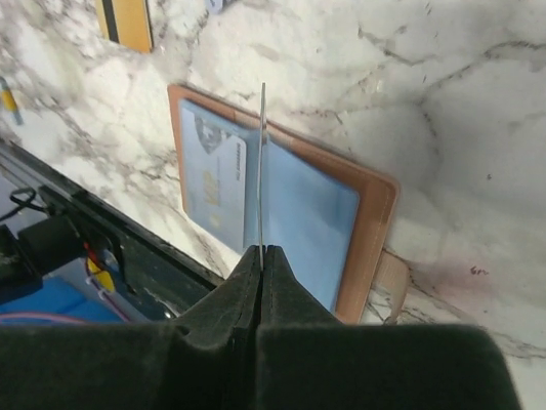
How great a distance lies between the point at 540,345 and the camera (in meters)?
0.165

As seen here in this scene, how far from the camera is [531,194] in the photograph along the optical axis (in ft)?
0.465

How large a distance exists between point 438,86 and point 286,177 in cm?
8.7

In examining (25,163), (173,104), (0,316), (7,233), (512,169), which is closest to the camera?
(512,169)

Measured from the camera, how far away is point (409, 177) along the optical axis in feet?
0.567

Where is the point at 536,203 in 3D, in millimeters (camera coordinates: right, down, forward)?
(95, -1, 142)

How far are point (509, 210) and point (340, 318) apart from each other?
0.389 feet

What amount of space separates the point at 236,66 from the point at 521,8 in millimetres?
135

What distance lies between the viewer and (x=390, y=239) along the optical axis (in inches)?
7.66

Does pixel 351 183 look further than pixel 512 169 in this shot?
Yes

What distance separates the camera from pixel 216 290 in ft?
0.330

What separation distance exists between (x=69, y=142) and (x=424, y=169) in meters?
0.389

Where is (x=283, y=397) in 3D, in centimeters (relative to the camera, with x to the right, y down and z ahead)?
(0.1, 1.4, 3.0)

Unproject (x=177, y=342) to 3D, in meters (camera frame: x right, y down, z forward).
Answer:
(-0.009, 0.013, 0.038)

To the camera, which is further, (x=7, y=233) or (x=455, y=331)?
(x=7, y=233)

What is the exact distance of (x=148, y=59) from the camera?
0.266 meters

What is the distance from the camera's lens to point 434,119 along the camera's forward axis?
0.154 m

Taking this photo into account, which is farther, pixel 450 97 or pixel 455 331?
pixel 450 97

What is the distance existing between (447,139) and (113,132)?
28.6 centimetres

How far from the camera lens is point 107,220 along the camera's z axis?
446 mm

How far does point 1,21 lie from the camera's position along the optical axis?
1.345 ft

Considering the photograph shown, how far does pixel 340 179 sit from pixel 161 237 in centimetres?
23.2

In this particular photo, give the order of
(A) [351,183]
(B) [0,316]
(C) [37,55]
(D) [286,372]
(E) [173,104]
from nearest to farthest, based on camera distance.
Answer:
(D) [286,372] < (A) [351,183] < (E) [173,104] < (C) [37,55] < (B) [0,316]
